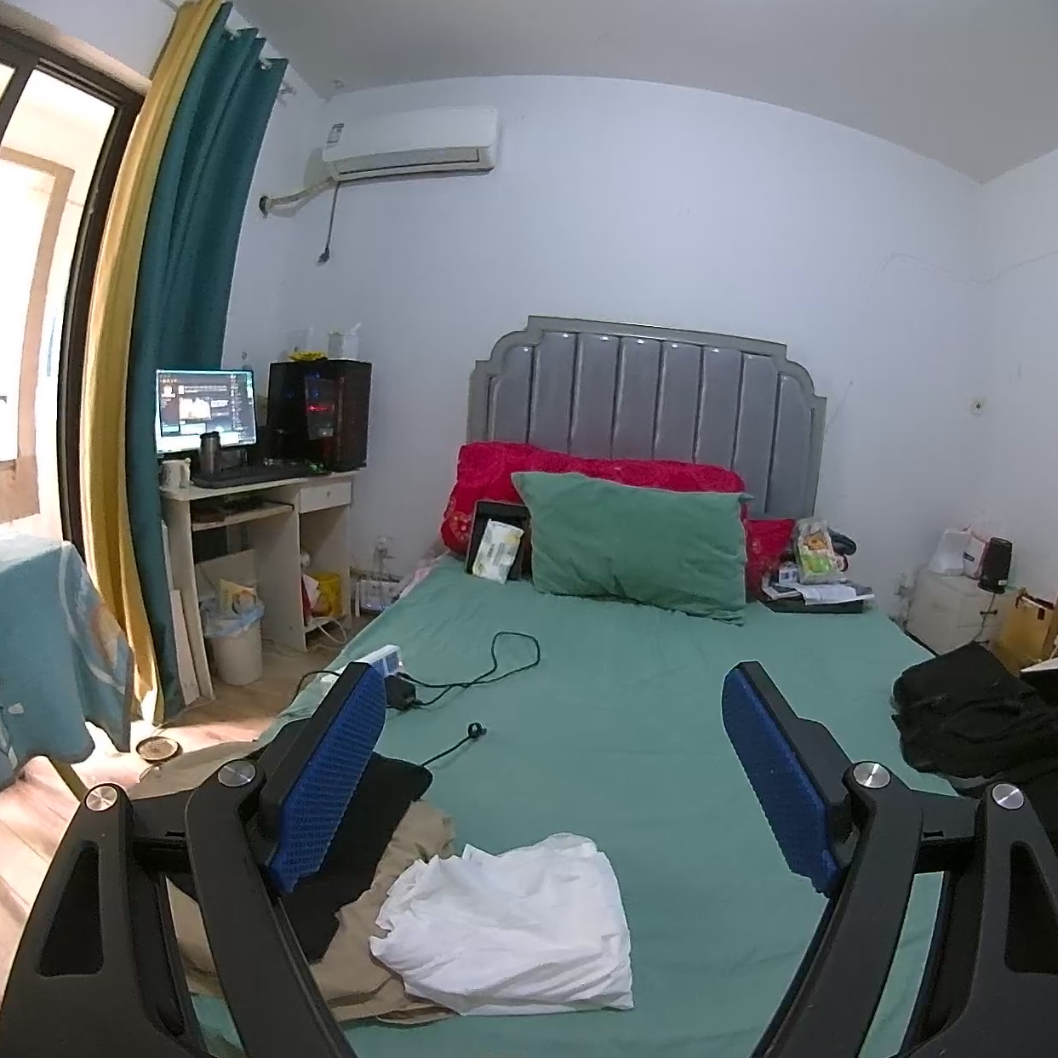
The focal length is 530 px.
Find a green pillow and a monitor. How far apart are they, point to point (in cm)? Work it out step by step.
Green pillow: at (671, 550), depth ≈ 140.5 cm
Monitor: at (198, 404), depth ≈ 153.8 cm
Difference in the image plane ≈ 165.2 cm
Depth difference = 153.8 − 140.5 = 13.3 cm
Distance = √(difference in the image plane² + depth difference²) = √(165.2² + 13.3²) = 165.7 cm
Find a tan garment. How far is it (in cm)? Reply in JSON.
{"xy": [430, 831], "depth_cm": 50.7}
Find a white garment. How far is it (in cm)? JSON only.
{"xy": [524, 930], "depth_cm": 40.7}
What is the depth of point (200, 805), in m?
0.07
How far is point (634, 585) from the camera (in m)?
1.43
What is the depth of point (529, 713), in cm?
87.7
